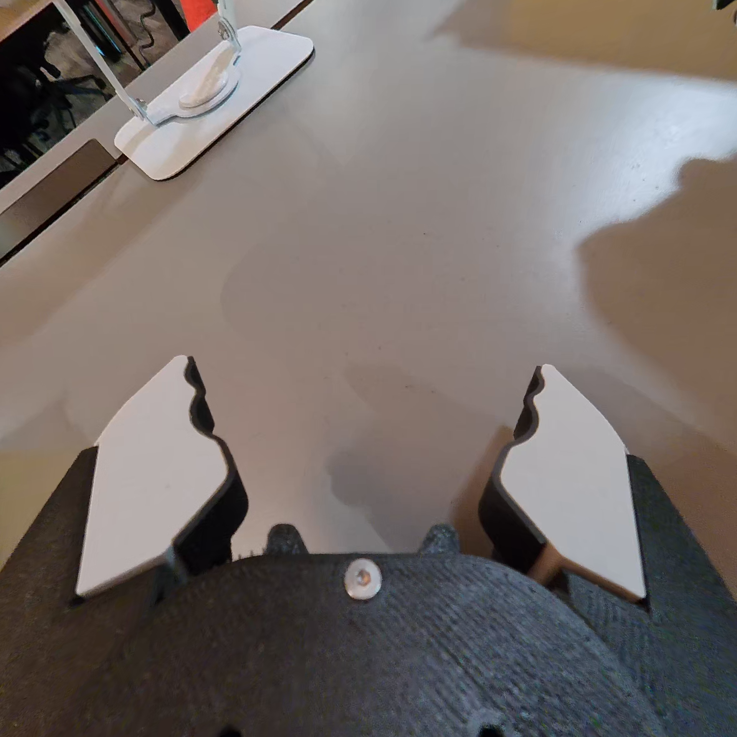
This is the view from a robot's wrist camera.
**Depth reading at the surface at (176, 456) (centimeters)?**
7.6 centimetres

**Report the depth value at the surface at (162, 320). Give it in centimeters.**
23.9 centimetres

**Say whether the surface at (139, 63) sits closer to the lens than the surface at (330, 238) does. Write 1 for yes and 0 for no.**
0

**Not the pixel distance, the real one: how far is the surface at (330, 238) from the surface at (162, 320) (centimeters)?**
14.4 centimetres

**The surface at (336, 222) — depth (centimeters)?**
22.7 centimetres

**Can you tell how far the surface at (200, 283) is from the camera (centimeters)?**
24.3 centimetres

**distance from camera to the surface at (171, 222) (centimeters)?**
28.3 centimetres

